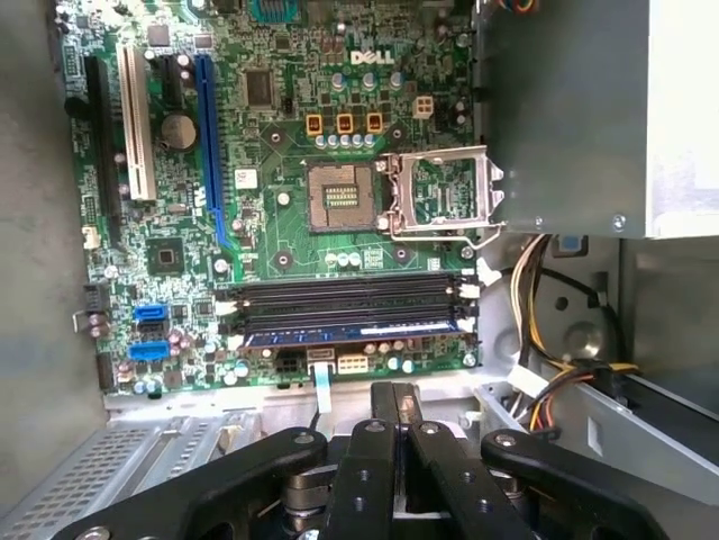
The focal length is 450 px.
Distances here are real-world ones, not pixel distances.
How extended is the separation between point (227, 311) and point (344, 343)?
75 mm

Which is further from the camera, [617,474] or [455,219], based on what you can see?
[455,219]

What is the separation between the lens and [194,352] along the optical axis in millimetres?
283

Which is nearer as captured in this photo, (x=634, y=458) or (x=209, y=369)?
(x=634, y=458)

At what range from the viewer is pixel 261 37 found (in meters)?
0.265

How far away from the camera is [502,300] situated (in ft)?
1.008

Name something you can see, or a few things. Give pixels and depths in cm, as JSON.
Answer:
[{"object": "ram", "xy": [348, 334], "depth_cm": 27.1}, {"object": "processor socket", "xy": [337, 194], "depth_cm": 27.8}, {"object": "motherboard", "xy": [280, 134], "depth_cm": 27.2}]

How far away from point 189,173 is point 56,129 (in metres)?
0.075

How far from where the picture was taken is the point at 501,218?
0.267 metres

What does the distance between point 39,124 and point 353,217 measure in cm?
18.0

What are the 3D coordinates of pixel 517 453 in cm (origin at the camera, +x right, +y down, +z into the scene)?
(3.7, 4.2, 10.3)

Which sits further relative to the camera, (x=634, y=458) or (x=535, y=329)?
(x=535, y=329)

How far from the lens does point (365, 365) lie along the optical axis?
11.14 inches

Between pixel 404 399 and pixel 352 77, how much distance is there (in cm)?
20.5

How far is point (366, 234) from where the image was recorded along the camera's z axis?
0.284m

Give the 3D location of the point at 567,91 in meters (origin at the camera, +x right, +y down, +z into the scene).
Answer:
(0.090, -0.079, 0.191)

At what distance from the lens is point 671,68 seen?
14.3 centimetres

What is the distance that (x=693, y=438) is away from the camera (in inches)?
7.80
